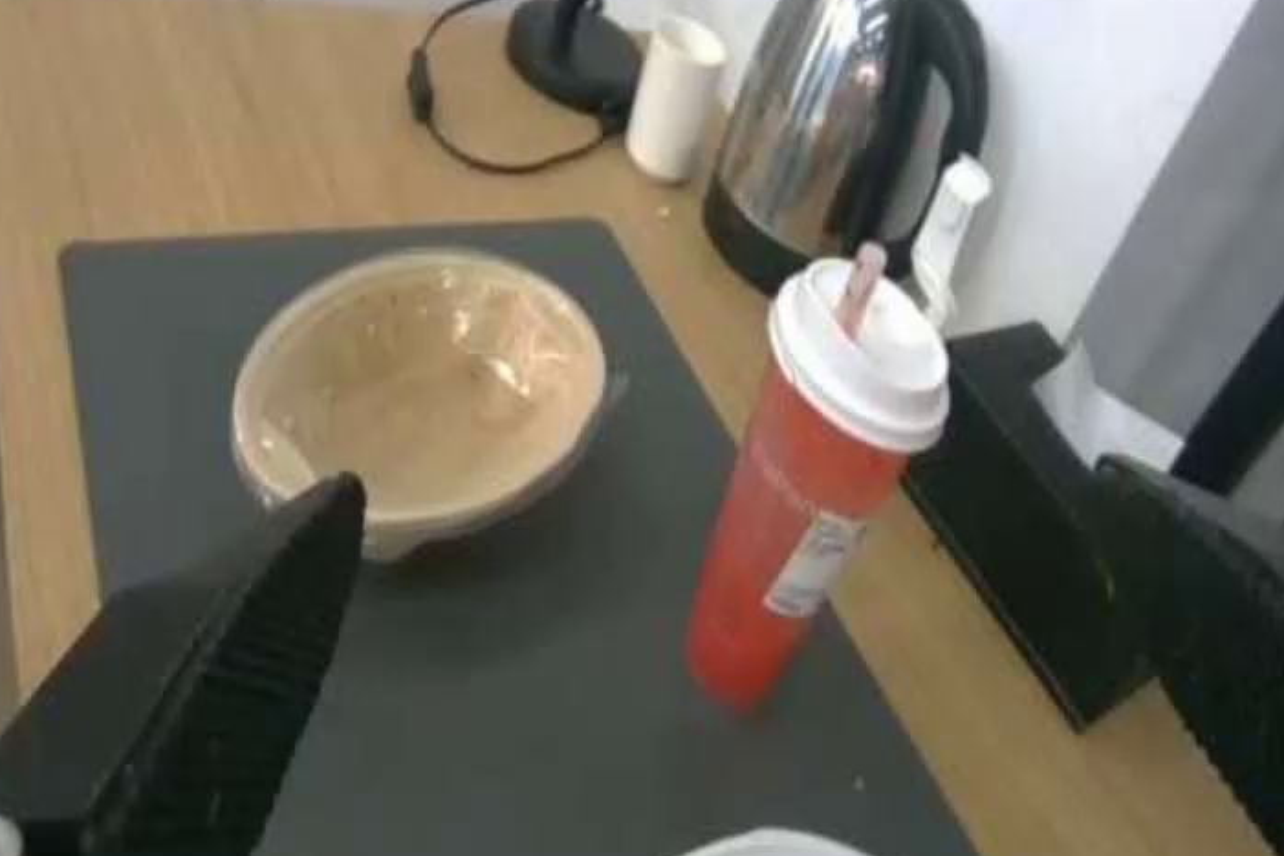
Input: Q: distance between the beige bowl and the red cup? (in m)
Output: 0.245m
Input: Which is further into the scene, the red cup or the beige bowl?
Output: the beige bowl
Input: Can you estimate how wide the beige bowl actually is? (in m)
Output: 0.215m
